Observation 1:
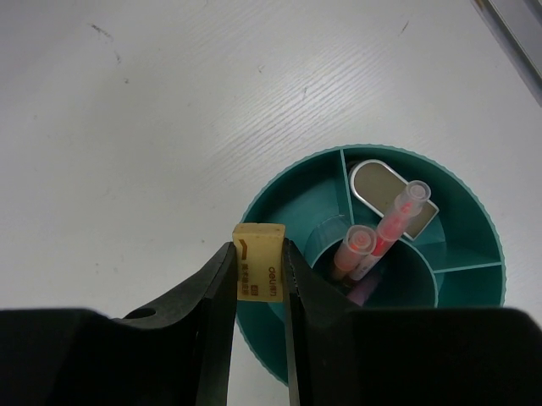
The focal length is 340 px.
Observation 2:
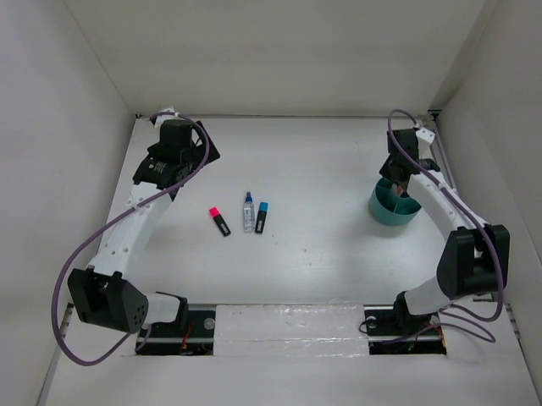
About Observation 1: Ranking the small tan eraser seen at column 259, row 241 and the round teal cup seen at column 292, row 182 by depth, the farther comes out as the round teal cup.
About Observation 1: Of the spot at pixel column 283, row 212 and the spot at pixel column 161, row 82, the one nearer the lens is the spot at pixel column 283, row 212.
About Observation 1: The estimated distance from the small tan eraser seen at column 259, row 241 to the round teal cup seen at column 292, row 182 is 108 millimetres.
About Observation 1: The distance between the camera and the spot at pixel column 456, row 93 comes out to 259 millimetres.
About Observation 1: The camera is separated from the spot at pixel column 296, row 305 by 82 millimetres.
